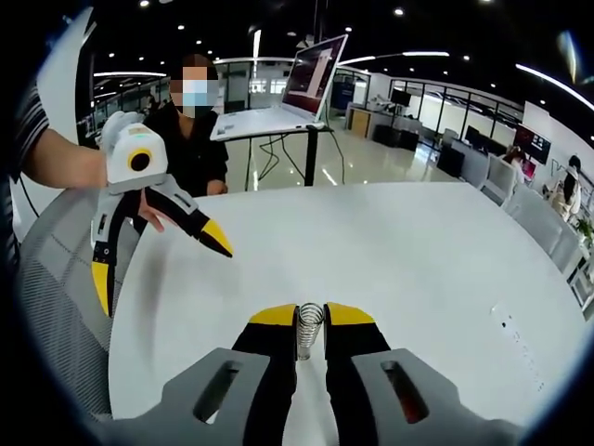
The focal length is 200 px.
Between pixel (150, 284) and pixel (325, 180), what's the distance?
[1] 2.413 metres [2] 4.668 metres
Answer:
[1]
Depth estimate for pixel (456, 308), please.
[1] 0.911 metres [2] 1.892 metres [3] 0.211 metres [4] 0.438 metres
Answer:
[3]
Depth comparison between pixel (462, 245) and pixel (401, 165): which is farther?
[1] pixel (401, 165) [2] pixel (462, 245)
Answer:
[1]
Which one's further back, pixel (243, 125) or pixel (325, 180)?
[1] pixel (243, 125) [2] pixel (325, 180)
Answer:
[2]
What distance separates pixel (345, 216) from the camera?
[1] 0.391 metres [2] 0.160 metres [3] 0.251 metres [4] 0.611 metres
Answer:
[1]
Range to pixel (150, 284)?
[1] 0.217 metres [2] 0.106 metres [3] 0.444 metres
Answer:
[1]
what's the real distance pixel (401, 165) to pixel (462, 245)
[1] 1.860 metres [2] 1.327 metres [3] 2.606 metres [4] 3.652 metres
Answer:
[4]
